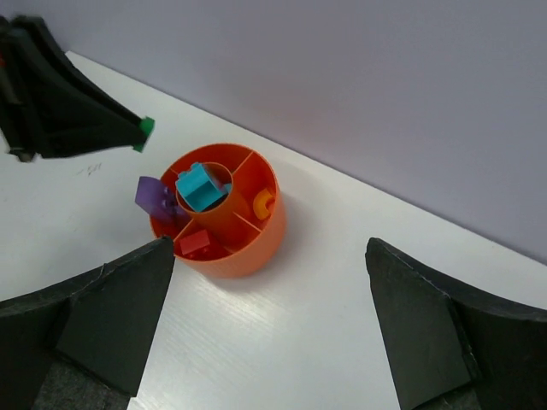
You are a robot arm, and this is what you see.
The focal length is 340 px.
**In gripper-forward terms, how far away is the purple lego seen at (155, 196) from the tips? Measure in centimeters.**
Around 15.0 cm to go.

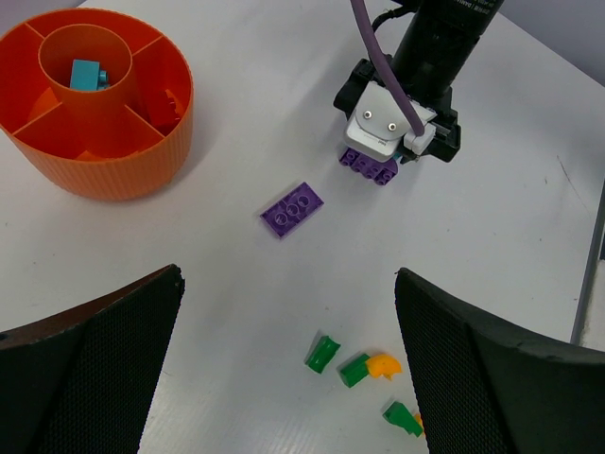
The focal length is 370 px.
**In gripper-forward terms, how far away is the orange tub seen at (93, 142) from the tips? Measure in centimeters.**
Around 17.7 cm to go.

